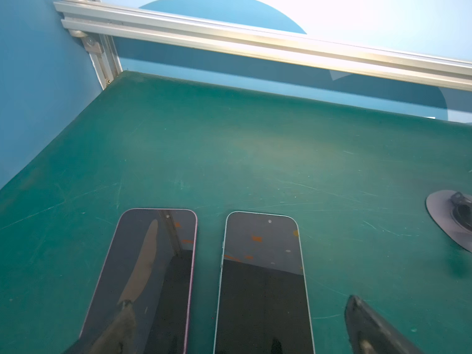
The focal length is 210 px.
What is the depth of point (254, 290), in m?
0.169
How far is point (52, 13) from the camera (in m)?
0.280
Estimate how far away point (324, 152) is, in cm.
29.3
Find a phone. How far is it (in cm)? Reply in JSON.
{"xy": [263, 314], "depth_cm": 16.0}
